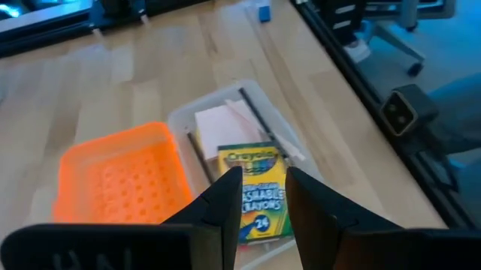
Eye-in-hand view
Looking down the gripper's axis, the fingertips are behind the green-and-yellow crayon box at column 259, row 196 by 116 mm.
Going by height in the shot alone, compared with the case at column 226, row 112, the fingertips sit lower.
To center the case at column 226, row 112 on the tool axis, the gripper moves 33 mm to the left and 26 mm down.
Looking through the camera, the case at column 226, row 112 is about 332 mm away.
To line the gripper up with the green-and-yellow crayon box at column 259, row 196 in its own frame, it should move 7 mm to the right and 86 mm down.
